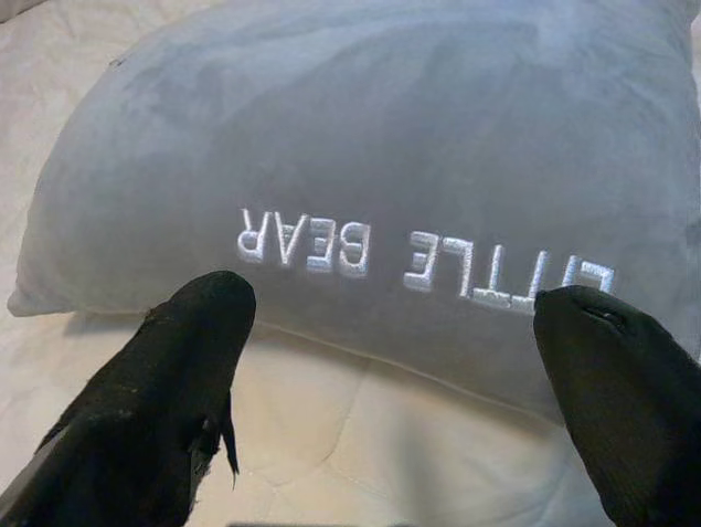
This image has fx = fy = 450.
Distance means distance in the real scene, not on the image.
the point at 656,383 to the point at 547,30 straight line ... 18.0 centimetres
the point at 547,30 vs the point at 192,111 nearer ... The point at 547,30
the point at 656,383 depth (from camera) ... 6.4 centimetres
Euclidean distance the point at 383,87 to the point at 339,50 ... 3.3 centimetres
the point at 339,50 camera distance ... 20.8 centimetres
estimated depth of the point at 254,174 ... 20.5 centimetres
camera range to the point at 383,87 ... 19.4 centimetres
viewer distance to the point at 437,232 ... 18.0 centimetres
